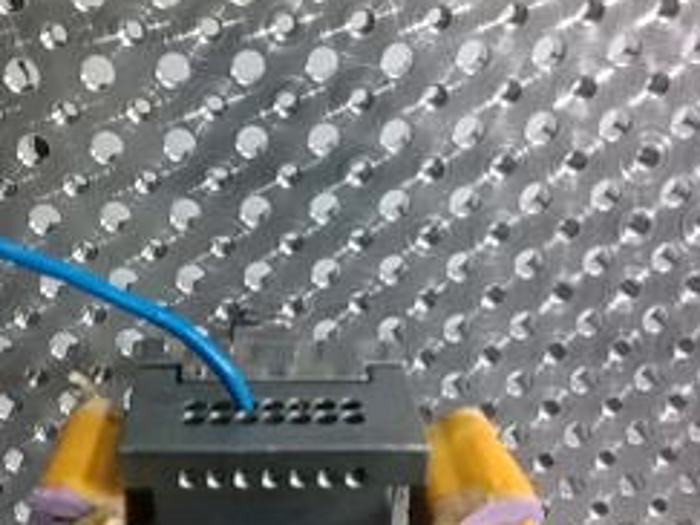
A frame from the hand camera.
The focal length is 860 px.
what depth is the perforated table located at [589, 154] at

That's 25.3 cm.

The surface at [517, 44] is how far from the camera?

24.0 cm or so.

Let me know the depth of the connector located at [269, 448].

About 10.9 cm from the camera.

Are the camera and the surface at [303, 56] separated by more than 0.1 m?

yes

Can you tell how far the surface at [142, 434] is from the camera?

About 11.0 cm.

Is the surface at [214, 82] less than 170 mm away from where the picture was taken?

no

